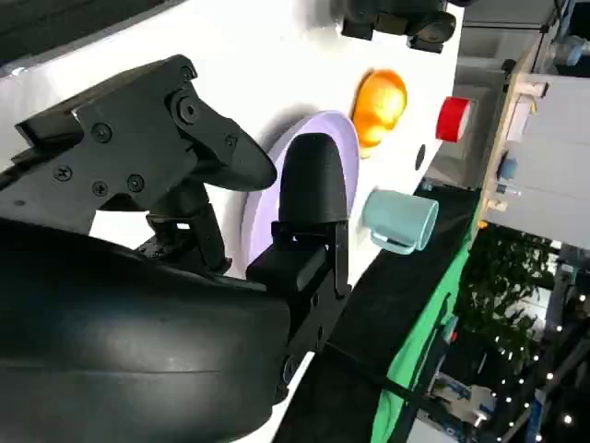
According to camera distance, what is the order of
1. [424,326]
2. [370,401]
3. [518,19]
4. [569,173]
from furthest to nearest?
[569,173] > [518,19] > [424,326] > [370,401]

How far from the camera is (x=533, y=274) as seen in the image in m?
3.925

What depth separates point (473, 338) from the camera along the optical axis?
110.15 inches

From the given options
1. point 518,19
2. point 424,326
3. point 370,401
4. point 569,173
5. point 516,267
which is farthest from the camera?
point 516,267

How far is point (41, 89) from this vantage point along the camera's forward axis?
0.509 ft

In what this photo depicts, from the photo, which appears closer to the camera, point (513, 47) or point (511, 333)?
point (513, 47)

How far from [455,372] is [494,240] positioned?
61.20 inches

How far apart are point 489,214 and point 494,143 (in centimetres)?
83.4

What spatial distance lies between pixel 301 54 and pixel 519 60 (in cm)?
169.5

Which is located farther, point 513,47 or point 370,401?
point 513,47

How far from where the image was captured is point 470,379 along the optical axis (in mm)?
2790

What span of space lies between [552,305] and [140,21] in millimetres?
5262

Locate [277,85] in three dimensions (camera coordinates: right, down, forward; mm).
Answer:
(-15, -112, 290)

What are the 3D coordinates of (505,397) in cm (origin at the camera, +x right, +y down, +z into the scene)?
(253.6, 208.1, 431.2)

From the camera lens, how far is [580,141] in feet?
6.151

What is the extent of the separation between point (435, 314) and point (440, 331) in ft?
1.124

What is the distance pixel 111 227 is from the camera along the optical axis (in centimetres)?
20.8

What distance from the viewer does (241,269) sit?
32.1 cm

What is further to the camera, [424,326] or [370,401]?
[424,326]

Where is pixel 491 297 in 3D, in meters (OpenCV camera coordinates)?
(2.094, 0.775, 3.825)

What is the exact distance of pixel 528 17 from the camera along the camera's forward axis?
1.574 meters

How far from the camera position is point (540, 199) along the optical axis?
219.0 cm

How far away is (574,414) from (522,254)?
2.064 meters
